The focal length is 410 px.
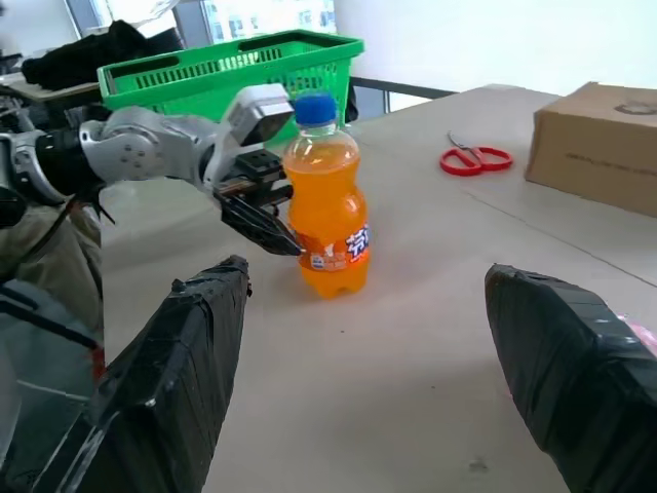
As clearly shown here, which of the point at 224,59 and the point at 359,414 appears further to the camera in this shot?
the point at 224,59

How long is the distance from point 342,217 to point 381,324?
82mm

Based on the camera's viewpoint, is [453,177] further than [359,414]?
Yes

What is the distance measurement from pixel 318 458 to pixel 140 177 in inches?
11.23

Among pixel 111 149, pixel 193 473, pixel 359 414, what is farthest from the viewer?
pixel 111 149

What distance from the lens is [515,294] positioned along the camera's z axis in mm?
84

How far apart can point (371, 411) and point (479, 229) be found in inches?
8.64

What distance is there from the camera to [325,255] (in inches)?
11.75

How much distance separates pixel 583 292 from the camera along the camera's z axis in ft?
0.249

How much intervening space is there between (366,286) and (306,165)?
0.113 m

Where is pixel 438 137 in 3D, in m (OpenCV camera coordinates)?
(0.167, -0.157, 0.583)

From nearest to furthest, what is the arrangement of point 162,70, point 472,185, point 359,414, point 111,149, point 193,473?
point 193,473, point 359,414, point 111,149, point 472,185, point 162,70

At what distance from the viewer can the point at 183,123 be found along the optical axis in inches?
13.69

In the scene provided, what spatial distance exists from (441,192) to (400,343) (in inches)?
8.99

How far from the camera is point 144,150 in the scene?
0.345m

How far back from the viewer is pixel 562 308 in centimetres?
7.1

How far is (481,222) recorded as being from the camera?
0.392 metres

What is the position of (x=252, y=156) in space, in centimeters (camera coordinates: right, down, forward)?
(-5.8, -7.3, 32.8)

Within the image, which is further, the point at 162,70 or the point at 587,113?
the point at 162,70

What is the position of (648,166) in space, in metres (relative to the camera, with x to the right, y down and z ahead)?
(0.299, -0.073, 0.368)

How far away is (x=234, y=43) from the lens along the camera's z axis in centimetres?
78.3

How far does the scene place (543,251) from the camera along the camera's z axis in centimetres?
34.5
